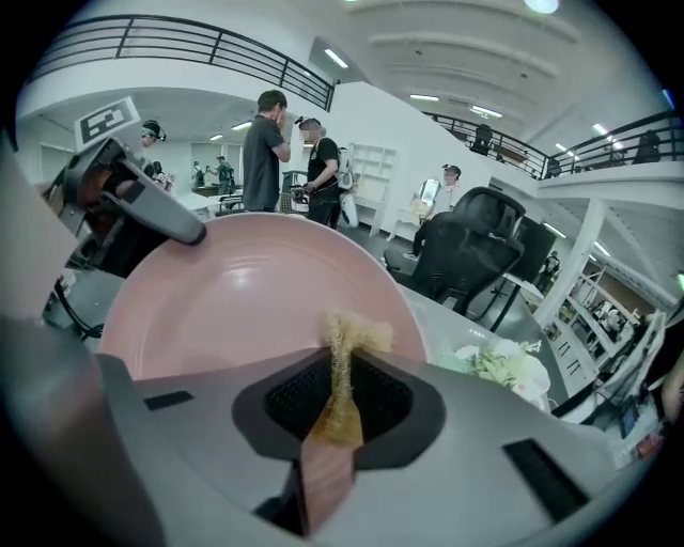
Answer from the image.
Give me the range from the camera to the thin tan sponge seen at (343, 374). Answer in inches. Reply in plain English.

The thin tan sponge seen at (343, 374) appears at a camera distance of 4.0 inches.

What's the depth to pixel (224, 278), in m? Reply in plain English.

The distance from the camera to pixel (224, 278) is 0.128 meters.

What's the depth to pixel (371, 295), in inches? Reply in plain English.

From the lens, pixel (371, 295) is about 5.3 inches away.

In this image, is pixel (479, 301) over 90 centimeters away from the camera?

Yes

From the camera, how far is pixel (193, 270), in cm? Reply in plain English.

The range from the camera to pixel (193, 270) is 11.4 centimeters.

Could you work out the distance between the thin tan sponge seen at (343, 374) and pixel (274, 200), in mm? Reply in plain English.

Measured in 3D, the distance from the thin tan sponge seen at (343, 374) to pixel (274, 200) is 1226 millimeters.

